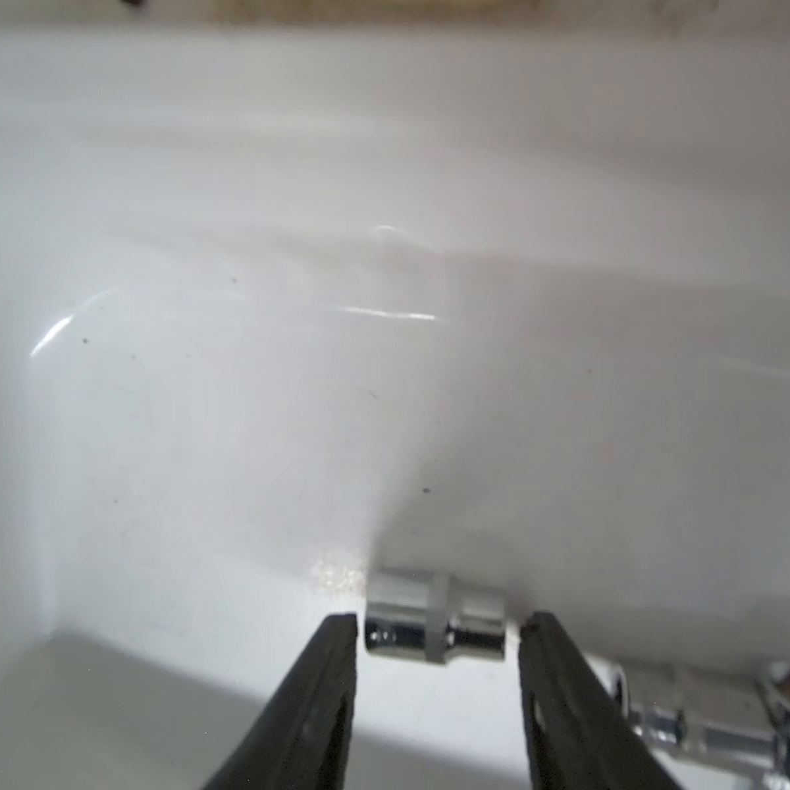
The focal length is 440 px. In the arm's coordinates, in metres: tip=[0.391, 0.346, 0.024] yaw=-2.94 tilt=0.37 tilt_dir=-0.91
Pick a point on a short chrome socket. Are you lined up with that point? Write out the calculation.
Short chrome socket: pixel (434, 625)
Going straight down, the gripper lands at: (428, 645)
Offset right in the picture ≈ 0.001 m
Offset up in the picture ≈ 0.007 m
Picture right, in the arm's axes = (cos(yaw), sin(yaw)) = (cos(-2.94), sin(-2.94)) = (-0.980, -0.200)
Picture up, in the arm's axes = (-sin(yaw), cos(yaw)) = (0.200, -0.980)
Move = offset right × picture right + offset up × picture up = 0.001 × (-0.980, -0.200) + 0.007 × (0.200, -0.980) = (0.000, -0.007) m
Target = tip + move = (0.391, 0.346) + (0.000, -0.007) = (0.391, 0.339) m
Distance to move = √(0.000² + (-0.007)²) = 0.007 m
Lined up (within 0.02 m)? 0.007 < 0.02, so yes
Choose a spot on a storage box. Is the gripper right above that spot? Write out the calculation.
Storage box: pixel (202, 444)
Going straight down, the gripper lands at: (428, 645)
Offset right in the picture ≈ -0.057 m
Offset up in the picture ≈ 0.036 m
Picture right, in the arm's axes = (cos(yaw), sin(yaw)) = (cos(-2.94), sin(-2.94)) = (-0.980, -0.200)
Picture up, in the arm's axes = (-sin(yaw), cos(yaw)) = (0.200, -0.980)
Move = offset right × picture right + offset up × picture up = -0.057 × (-0.980, -0.200) + 0.036 × (0.200, -0.980) = (0.063, -0.024) m
Target = tip + move = (0.391, 0.346) + (0.063, -0.024) = (0.454, 0.322) m
Distance to move = √(0.063² + (-0.024)²) = 0.067 m
Lined up (within 0.02 m)? 0.067 ≥ 0.02, so no
